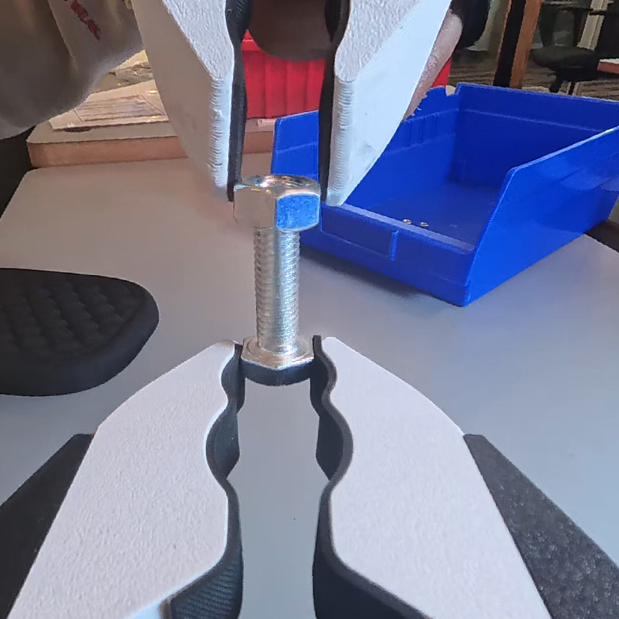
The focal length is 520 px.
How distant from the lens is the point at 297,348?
122mm

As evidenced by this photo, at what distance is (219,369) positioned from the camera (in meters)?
0.112

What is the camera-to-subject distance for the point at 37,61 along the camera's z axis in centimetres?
27.5

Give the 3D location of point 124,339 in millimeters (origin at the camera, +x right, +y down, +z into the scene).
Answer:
(-117, 22, 321)

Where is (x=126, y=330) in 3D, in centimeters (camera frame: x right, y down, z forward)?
(-11.8, 1.6, 32.8)

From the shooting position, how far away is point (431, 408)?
10.2 centimetres

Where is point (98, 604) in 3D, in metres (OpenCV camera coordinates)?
(-0.027, 0.038, 0.060)

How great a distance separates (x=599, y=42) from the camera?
3886mm

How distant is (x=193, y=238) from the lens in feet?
1.659

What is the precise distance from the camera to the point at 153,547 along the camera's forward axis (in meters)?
0.069

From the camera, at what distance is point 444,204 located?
1.950 ft

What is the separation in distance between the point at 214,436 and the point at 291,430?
0.189 meters

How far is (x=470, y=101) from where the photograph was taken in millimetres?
638

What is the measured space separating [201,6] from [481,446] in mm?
96
